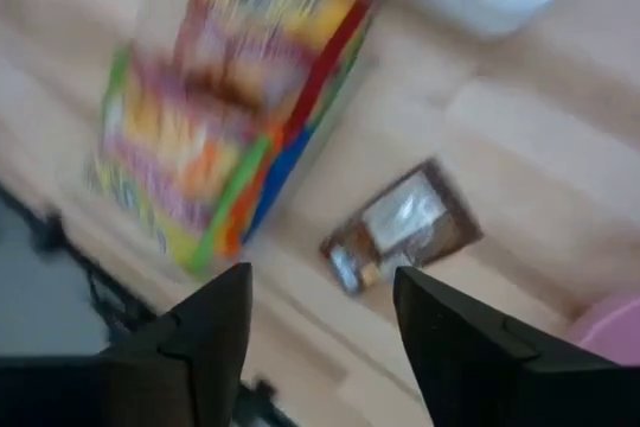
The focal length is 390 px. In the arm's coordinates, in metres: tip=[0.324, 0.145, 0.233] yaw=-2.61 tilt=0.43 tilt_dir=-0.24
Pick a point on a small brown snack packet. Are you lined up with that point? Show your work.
Small brown snack packet: at (414, 224)
Spot straight below the gripper: (387, 219)
Error right in the image: about 0.022 m
Error up in the image: about -0.004 m
Image right, in the arm's axes = (cos(yaw), sin(yaw)) = (cos(-2.61), sin(-2.61)) = (-0.862, -0.507)
Image up, in the arm's axes = (-sin(yaw), cos(yaw)) = (0.507, -0.862)
Move = error right * image right + error up * image up = 0.022 * (-0.862, -0.507) + (-0.004) * (0.507, -0.862) = (-0.021, -0.008) m
Target = tip + move = (0.324, 0.145) + (-0.021, -0.008) = (0.303, 0.137) m
Distance to move = sqrt((-0.021)^2 + (-0.008)^2) = 0.022 m
Lined up (within 0.02 m)? 0.022 >= 0.02, so no
